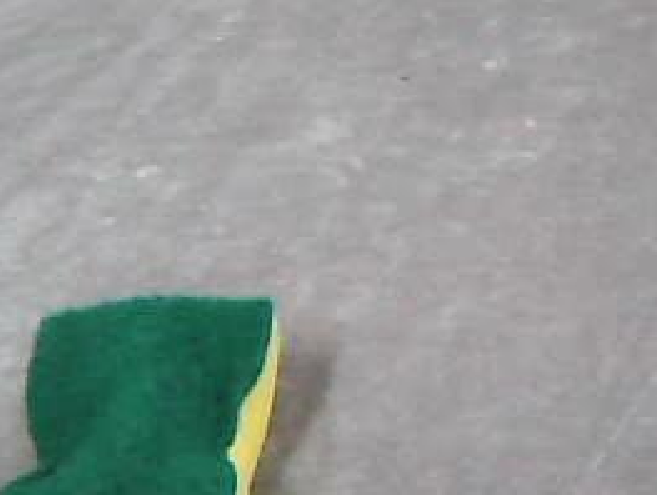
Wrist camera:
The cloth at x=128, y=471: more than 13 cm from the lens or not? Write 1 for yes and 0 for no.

1

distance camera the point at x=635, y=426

Approx. 29.4 cm

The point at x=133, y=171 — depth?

Approx. 48.0 cm

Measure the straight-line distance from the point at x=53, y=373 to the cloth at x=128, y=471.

Approx. 5.7 cm

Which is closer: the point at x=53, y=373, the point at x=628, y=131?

The point at x=53, y=373

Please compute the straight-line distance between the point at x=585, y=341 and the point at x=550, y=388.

Approx. 2.4 cm

